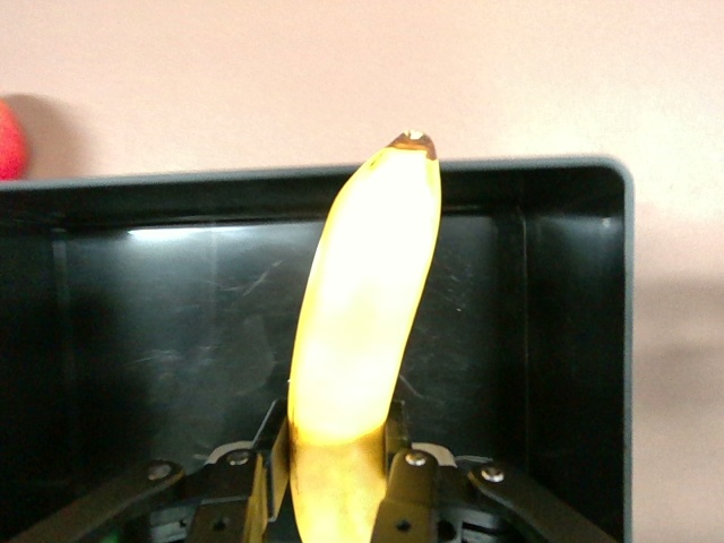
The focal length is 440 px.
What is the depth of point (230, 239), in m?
0.278
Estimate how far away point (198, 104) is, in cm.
27.5
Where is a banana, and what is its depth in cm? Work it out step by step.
Position in the image: (376, 248)
Endpoints: (299, 324), (404, 346)
Span in the image = √((404 − 299)² + (346 − 324)²) = 107 px
Real span ≈ 3.3 cm
Depth = focal length × real span / span in the image = 440 × 3.3 / 107 = 13.6 cm
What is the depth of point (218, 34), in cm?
27.2
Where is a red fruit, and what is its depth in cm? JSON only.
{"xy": [14, 153], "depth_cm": 25.6}
